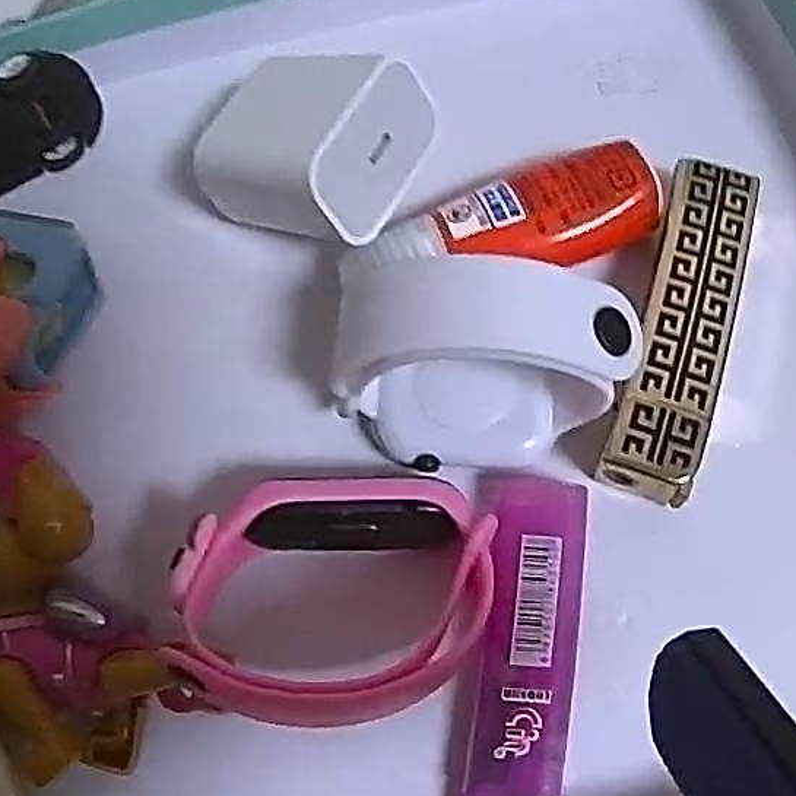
### An instruction says 'move ___ from the pink watch to reach the orange tube' in the camera's view. Which word would make it wrong, right or left?
a) left
b) right
a)

### Which direction word would mislead someone about where the white charger is relative to the purple lighter, left or right?
a) right
b) left
a)

### If a sheet slid horizontally across the camera's lens and covered the purple lighter before the white charger, which side did it come in from, left or right?
a) left
b) right
b)

### To make space for a caption beside the gold patterned bar, away from the pink watch, should the image be padded on the right or left edge?
a) left
b) right
b)

### Looking at a transparency of this image from its reverse side, is the orange tube to the left or right?
a) right
b) left
b)

### Taking the top-left corner as the origin, which would have the maximum y pixel coordinate, the pink watch or the orange tube?
a) the pink watch
b) the orange tube
a)

